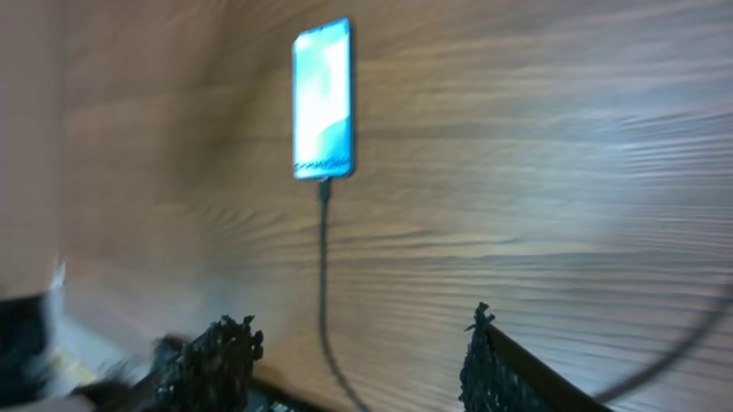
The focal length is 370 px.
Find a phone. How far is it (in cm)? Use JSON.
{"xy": [322, 45], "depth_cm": 38.2}
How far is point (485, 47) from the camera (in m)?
0.30
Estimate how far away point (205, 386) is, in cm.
6.8
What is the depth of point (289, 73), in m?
0.42
